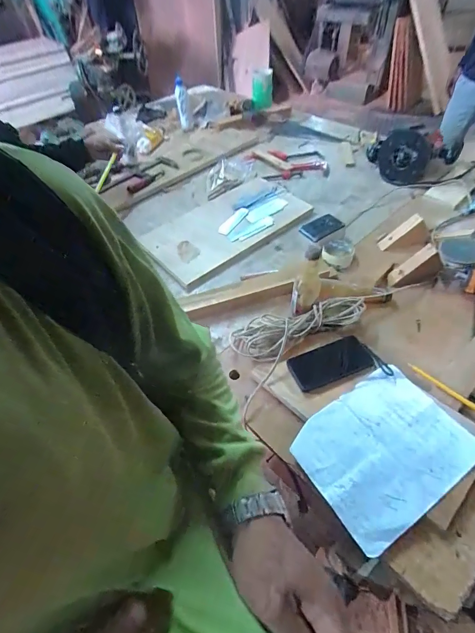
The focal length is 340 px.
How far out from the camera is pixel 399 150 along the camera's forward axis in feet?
3.657

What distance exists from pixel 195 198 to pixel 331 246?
533 mm

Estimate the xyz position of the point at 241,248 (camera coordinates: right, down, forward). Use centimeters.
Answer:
(1.0, -18.7, 93.1)

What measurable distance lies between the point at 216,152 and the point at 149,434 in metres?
1.296

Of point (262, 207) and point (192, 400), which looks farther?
point (262, 207)

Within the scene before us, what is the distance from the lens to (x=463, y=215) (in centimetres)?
101.3

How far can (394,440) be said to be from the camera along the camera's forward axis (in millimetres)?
585

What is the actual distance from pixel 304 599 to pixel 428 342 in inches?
24.74

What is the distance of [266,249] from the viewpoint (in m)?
0.940

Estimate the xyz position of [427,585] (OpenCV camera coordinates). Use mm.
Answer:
(272, 387, 489)

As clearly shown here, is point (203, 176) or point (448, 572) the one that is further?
point (203, 176)

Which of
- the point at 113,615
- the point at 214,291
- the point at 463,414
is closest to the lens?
the point at 113,615

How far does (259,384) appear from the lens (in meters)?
0.670

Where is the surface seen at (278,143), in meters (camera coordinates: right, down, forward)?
(0.183, -0.777, 1.529)

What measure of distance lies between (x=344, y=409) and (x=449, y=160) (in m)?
0.927

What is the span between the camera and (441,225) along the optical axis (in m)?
1.006

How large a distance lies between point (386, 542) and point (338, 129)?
4.259ft

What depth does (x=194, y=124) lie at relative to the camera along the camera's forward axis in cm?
160.7

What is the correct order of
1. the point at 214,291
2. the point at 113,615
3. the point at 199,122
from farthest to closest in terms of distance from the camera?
1. the point at 199,122
2. the point at 214,291
3. the point at 113,615

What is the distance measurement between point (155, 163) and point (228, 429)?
4.232 ft

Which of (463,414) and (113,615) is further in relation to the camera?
(463,414)

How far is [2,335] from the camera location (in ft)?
0.541

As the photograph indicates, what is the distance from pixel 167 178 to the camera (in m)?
1.278
